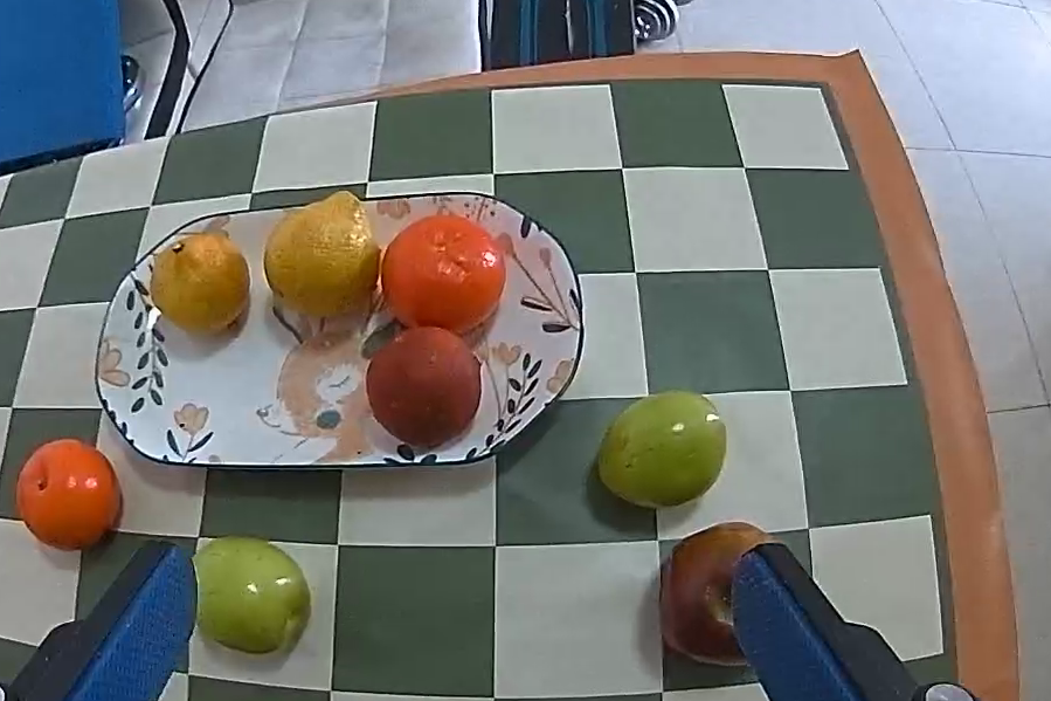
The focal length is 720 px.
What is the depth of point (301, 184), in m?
0.45
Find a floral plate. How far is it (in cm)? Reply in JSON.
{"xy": [268, 392], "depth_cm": 38.3}
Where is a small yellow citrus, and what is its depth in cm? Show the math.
Pixel: (320, 255)
Edges: (269, 284), (374, 239)
Span in the image = sqrt((374 - 269)**2 + (284 - 239)**2) = 114 px
Real span ~ 5.9 cm
Depth = focal length * real span / span in the image = 720 * 5.9 / 114 = 37.3 cm
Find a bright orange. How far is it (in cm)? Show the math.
Pixel: (443, 270)
Edges: (381, 266), (504, 278)
Span in the image = sqrt((504 - 381)**2 + (278 - 266)**2) = 124 px
Real span ~ 6.1 cm
Depth = focal length * real span / span in the image = 720 * 6.1 / 124 = 35.4 cm
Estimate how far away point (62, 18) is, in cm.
82.1
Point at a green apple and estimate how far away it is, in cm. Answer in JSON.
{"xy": [255, 598], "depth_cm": 29.9}
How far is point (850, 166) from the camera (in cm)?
40.7
